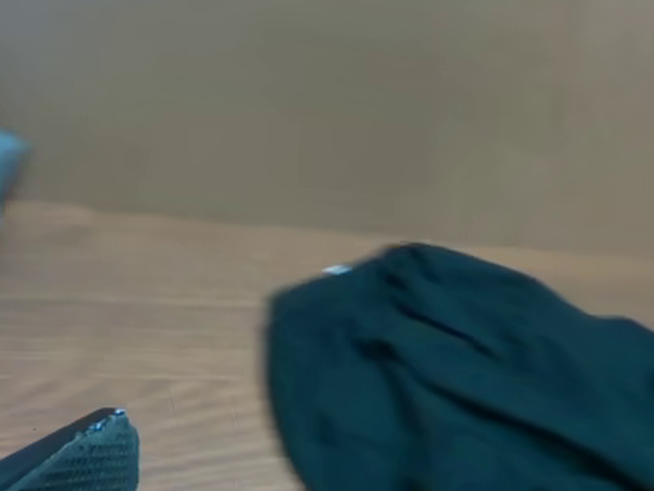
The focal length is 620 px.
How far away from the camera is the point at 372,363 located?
17.32 inches

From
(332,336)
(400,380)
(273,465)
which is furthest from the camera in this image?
(332,336)

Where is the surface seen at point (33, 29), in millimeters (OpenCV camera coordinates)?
(-229, -172, 526)

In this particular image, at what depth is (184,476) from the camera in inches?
13.50

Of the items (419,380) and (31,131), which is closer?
(419,380)

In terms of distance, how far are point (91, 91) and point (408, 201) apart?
312mm

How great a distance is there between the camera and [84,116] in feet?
1.86

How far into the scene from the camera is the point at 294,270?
22.19 inches

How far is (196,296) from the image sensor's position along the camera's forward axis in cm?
50.1

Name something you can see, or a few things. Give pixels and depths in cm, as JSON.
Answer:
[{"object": "plain beige wall", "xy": [486, 55], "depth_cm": 58.9}]

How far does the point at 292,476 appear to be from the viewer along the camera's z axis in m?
0.35

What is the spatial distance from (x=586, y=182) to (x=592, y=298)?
5.86 inches

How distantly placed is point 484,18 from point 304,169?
9.01 inches

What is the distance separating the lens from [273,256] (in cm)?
58.0

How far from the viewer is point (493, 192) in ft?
2.19

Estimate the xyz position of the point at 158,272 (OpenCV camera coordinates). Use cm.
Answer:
(-13.2, 2.1, 52.3)

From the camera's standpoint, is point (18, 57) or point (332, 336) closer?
point (332, 336)

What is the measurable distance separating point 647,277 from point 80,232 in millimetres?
599
